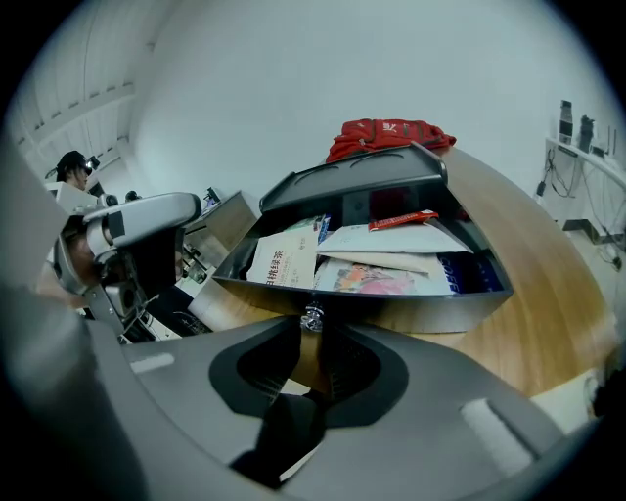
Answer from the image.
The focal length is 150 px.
Depth-wise, the spot at pixel (x=257, y=201) or the spot at pixel (x=300, y=248): which comes first? Tell me briefly.

The spot at pixel (x=300, y=248).

Say which is nearer to the lens: the spot at pixel (x=290, y=297) or the spot at pixel (x=220, y=136). Tell me briefly.

The spot at pixel (x=290, y=297).

Find the depth of the spot at pixel (x=207, y=174). (in cm) No need to be exact. Tell me briefly.

That's 124 cm.

Quick one: depth of the spot at pixel (x=190, y=290)? (in cm) No need to be exact. Tell me briefly.

Approximately 176 cm.

